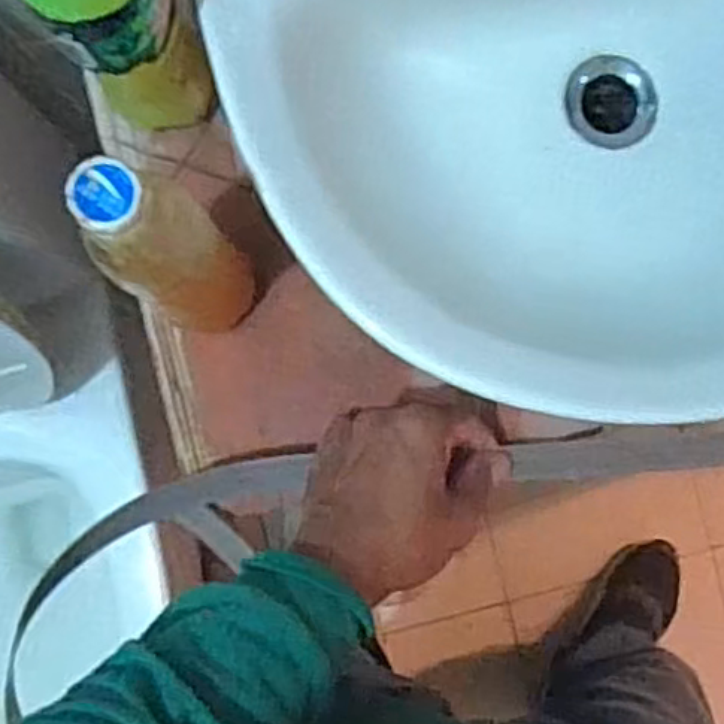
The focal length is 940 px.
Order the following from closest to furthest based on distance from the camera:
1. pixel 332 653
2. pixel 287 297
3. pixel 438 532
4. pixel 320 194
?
pixel 332 653
pixel 438 532
pixel 320 194
pixel 287 297

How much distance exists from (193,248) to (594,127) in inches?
11.85

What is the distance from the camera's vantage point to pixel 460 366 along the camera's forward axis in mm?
500

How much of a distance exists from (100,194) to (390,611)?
95.8cm

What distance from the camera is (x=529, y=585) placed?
4.046ft

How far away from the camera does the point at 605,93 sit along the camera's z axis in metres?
0.61

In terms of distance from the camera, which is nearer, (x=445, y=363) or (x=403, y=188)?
(x=445, y=363)

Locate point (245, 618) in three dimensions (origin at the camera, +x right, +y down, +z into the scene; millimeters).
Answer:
(-47, 107, 392)

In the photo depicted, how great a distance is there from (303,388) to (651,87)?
30.4 cm

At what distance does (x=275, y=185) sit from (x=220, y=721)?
0.27 metres

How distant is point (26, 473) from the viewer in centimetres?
105.6

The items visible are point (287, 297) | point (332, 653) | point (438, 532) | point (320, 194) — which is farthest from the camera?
point (287, 297)

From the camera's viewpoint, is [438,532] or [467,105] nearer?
[438,532]

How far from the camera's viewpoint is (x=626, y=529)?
1225mm

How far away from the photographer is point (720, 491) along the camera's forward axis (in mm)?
1240

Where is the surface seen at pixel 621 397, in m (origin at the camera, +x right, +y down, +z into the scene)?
(0.145, 0.020, 0.505)

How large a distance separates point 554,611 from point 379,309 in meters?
0.86

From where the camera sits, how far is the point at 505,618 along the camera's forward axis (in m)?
1.24

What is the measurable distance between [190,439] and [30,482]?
0.55 metres

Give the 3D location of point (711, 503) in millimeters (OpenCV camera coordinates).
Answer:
(485, 196, 1235)

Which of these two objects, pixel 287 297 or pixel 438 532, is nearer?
pixel 438 532

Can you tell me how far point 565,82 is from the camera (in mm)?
619

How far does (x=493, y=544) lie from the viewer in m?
1.24
